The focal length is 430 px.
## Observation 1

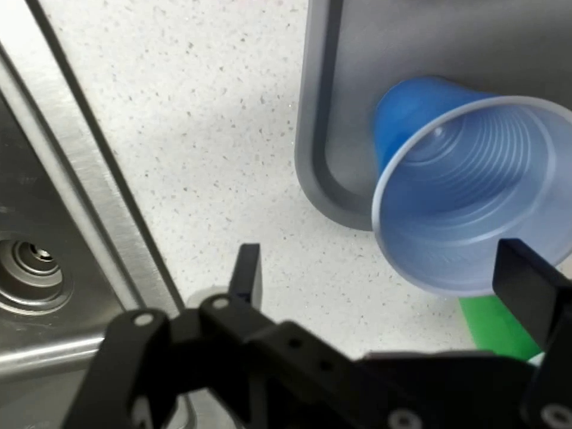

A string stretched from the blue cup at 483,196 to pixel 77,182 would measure 26.1 cm.
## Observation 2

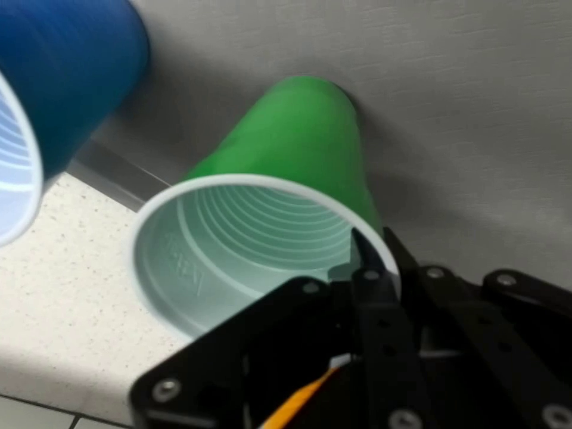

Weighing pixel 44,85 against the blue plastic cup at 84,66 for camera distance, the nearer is pixel 44,85.
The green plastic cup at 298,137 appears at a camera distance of 14.7 cm.
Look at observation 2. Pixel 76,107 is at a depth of 14.9 cm.
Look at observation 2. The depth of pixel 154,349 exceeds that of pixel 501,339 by 28.7 cm.
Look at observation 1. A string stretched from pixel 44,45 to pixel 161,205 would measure 12.0 cm.
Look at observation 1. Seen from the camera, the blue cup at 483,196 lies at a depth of 23.5 cm.
